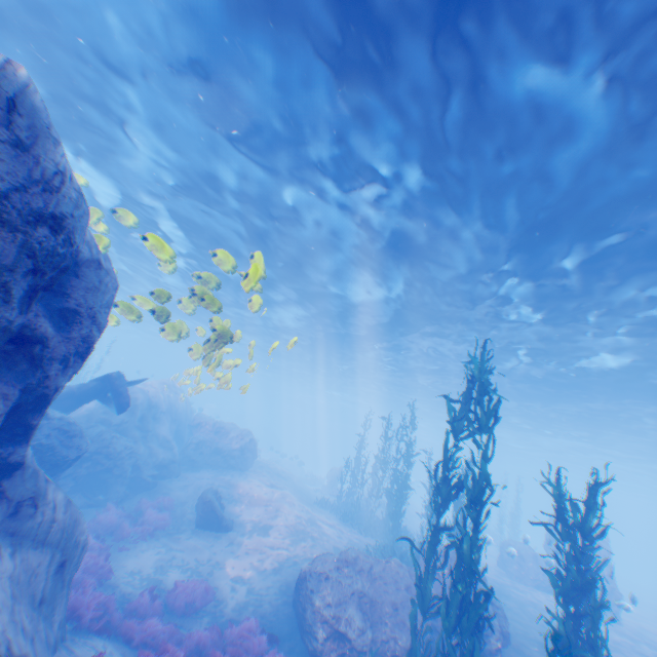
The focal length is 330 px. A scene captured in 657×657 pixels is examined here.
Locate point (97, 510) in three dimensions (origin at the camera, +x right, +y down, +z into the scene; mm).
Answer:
(-10201, 8030, 14477)

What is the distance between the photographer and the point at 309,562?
1131 cm

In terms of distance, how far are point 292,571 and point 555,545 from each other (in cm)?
967

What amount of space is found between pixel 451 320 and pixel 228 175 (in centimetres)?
1407

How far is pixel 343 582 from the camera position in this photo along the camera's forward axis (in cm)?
1025

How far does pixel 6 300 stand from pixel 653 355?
79.0 feet

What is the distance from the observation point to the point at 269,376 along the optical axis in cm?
5666

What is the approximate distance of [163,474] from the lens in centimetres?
1892

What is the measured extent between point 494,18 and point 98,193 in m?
19.4

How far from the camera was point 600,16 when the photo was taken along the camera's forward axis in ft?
20.9

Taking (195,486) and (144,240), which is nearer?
(144,240)

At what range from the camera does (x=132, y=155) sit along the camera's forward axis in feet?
46.3

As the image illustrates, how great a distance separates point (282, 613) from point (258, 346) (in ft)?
98.6

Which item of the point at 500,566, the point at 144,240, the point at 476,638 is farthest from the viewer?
the point at 500,566

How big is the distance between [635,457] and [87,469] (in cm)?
4922

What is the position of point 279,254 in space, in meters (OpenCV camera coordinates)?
(-2.69, -4.10, 18.09)

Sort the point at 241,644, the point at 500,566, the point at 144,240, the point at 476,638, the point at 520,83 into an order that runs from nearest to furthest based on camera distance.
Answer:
1. the point at 144,240
2. the point at 476,638
3. the point at 520,83
4. the point at 241,644
5. the point at 500,566

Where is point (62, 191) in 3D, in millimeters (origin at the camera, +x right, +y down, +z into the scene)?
(-3871, -1991, 4773)

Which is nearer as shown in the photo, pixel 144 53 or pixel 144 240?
pixel 144 240

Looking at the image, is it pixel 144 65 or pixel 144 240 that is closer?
pixel 144 240

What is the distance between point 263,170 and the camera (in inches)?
501

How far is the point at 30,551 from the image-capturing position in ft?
20.5

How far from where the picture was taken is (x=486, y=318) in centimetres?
1802
